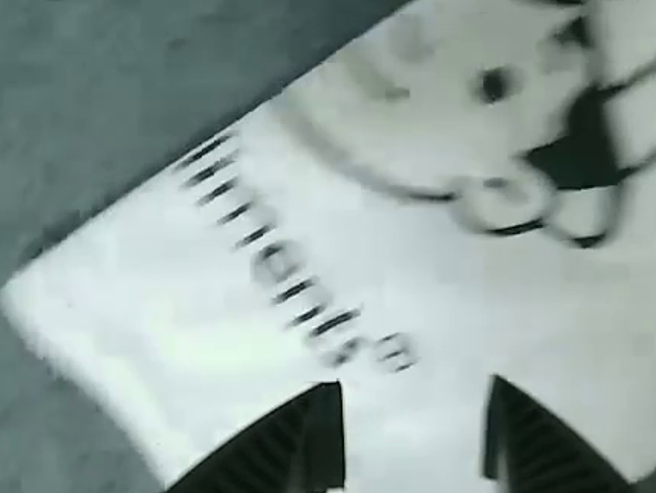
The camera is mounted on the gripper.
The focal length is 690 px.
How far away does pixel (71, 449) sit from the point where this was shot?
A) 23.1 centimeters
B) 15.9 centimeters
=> A
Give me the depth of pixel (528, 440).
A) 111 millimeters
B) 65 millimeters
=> A
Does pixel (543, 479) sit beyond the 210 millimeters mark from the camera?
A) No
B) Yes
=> A
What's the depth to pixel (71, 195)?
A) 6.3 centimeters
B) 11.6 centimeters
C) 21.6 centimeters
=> C
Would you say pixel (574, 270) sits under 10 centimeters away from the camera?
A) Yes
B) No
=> B
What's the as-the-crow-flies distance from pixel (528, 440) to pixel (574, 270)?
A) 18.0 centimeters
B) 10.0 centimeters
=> B
